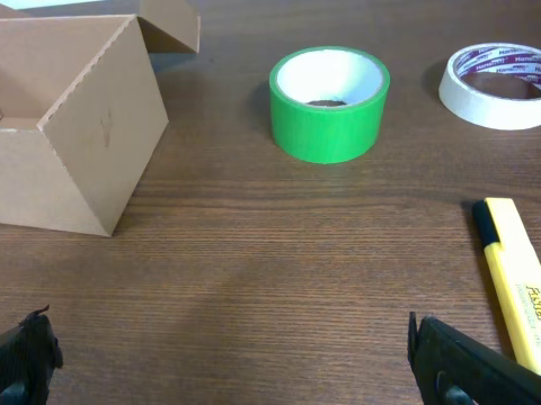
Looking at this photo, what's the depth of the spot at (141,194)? 28.5 cm
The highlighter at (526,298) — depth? 20.6 cm
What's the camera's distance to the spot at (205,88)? 37.2 cm
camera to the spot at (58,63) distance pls 30.4 cm
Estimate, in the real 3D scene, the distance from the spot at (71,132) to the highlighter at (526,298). 27.0 cm
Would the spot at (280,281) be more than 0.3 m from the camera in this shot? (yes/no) No
